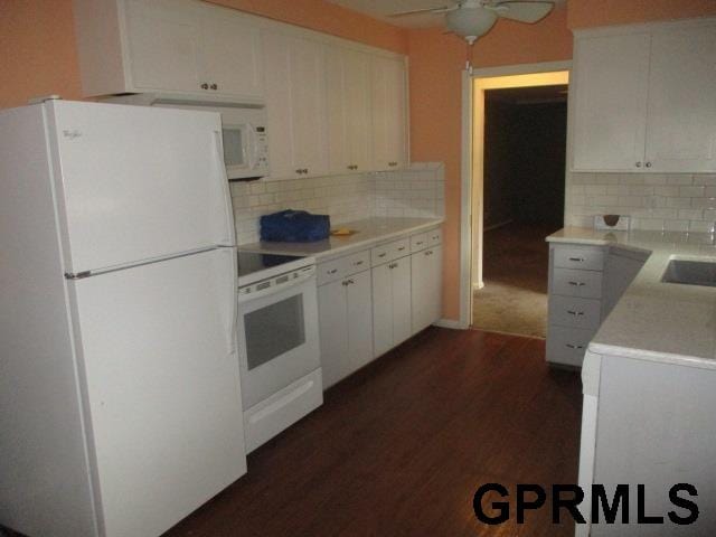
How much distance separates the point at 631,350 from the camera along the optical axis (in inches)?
72.5

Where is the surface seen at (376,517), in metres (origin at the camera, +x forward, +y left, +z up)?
(2.61, -0.08, -1.10)

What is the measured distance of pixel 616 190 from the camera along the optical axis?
4324 mm

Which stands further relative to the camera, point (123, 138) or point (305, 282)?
point (305, 282)

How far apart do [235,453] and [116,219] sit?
1289 mm

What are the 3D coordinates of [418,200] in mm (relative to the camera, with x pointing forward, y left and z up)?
(5262, -546, 606)

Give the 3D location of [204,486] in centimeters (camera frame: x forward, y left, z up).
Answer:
(263, 69, -97)

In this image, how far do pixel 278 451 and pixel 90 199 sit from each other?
1.75m

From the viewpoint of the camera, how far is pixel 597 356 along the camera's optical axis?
1925mm

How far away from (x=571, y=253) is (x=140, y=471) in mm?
2992

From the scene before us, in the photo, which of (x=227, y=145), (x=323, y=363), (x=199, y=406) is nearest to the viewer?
(x=199, y=406)

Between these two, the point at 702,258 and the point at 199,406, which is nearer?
the point at 199,406

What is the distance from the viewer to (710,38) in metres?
3.61

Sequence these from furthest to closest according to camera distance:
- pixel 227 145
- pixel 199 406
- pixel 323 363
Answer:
pixel 323 363 > pixel 227 145 > pixel 199 406

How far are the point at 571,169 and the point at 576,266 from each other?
0.75 metres

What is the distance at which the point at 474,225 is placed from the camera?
636cm

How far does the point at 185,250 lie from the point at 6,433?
3.48 ft

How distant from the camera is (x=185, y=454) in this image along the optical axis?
8.24 ft

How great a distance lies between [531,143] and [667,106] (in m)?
8.45

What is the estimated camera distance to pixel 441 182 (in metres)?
5.14

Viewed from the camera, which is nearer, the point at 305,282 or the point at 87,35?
the point at 87,35

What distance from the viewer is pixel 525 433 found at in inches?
131

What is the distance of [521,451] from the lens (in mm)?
3123
